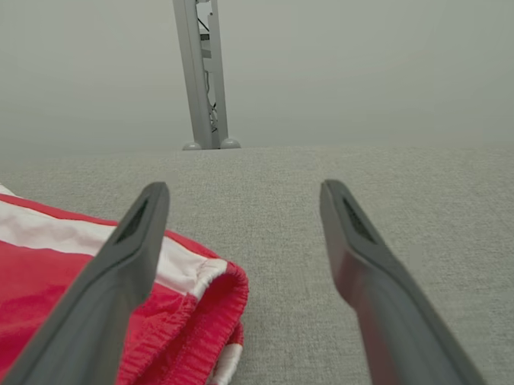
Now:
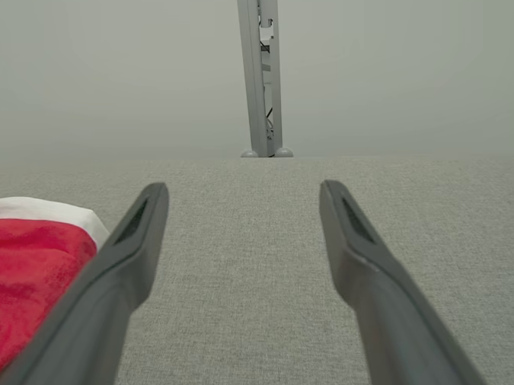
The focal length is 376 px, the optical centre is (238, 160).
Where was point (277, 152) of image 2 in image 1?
[222, 144]
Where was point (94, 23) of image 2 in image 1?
[3, 1]
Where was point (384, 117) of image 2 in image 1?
[336, 105]
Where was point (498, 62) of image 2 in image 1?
[450, 43]
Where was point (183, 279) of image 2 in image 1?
hidden
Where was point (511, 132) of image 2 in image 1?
[464, 118]
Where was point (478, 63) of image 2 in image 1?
[430, 45]
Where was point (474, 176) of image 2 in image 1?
[435, 166]
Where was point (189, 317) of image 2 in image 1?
hidden
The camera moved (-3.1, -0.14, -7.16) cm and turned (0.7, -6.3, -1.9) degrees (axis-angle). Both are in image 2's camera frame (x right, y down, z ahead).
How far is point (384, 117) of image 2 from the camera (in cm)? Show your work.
In image 1: (336, 105)
Lens distortion: small
Corrected for the turn = (336, 105) rotated by (-0.7, 6.3, 1.9) degrees = (383, 112)
Shift in y = 112 - 117 = -5 px, too small to triangulate
Depth: about 73.3 cm
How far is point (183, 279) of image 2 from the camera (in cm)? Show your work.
In image 1: hidden, so can't triangulate
Depth: about 29.1 cm
